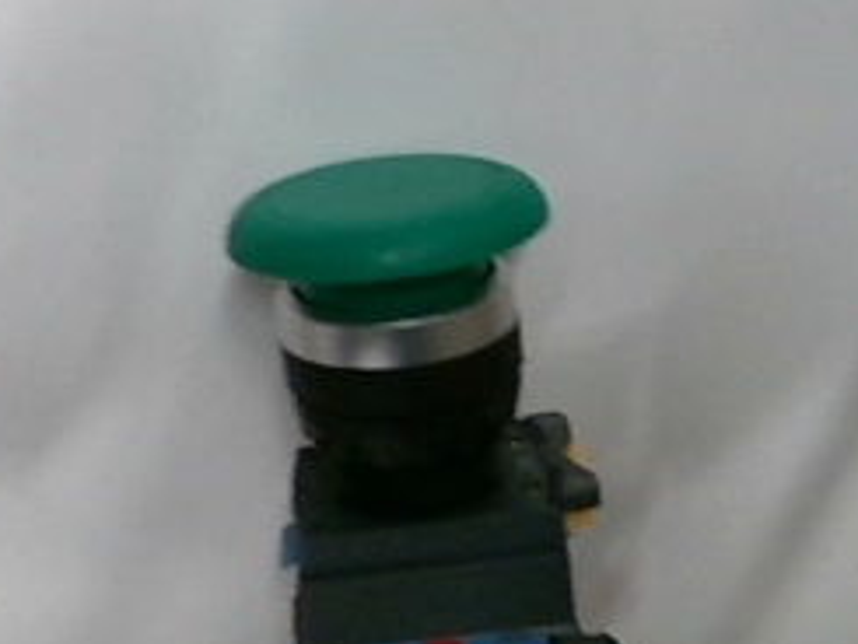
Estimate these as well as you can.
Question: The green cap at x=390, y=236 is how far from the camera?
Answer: 15.6 centimeters

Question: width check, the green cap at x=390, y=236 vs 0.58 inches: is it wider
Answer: Yes

